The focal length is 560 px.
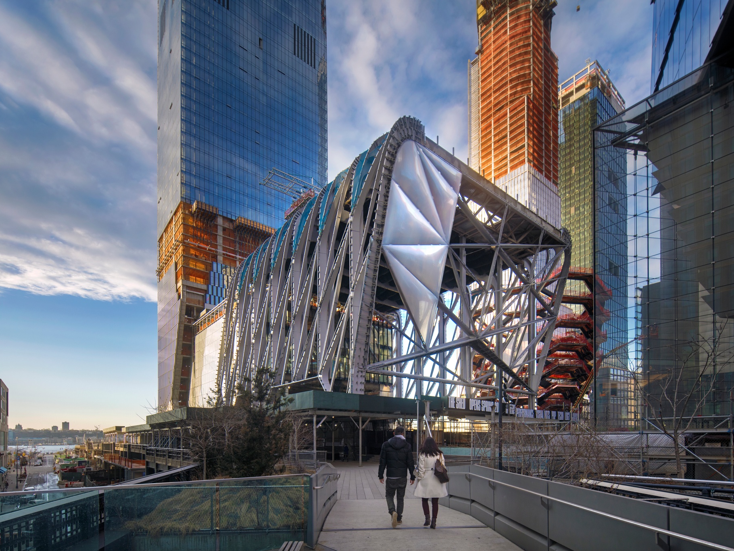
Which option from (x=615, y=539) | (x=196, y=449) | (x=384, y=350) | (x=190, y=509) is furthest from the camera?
(x=384, y=350)

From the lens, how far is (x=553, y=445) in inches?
534

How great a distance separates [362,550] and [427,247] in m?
28.7

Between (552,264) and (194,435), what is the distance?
3995 centimetres

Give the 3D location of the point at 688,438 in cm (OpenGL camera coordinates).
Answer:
(1170, -595, -1988)

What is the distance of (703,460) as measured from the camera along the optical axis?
56.7 ft

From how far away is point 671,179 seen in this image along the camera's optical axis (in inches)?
1074

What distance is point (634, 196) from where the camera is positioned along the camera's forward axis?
29245mm

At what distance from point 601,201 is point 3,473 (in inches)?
2714

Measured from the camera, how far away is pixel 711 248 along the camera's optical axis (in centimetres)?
2455

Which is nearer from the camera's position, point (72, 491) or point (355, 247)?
point (72, 491)

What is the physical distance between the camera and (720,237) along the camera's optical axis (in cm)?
2417

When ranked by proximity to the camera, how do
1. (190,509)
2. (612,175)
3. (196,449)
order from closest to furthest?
(190,509) → (196,449) → (612,175)

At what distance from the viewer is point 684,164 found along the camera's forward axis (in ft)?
87.8

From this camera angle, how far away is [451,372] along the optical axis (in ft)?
140

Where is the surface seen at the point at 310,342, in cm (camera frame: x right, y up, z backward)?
(-485, -571, -4783)

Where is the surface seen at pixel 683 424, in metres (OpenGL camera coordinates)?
(13.59, -6.38, -23.45)

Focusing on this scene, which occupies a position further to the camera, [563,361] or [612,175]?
[563,361]

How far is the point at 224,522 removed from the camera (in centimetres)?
707

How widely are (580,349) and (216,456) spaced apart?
66718 millimetres

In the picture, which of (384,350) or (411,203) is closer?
(411,203)

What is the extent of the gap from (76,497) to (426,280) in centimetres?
3046

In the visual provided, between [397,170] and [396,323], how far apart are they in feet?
85.8
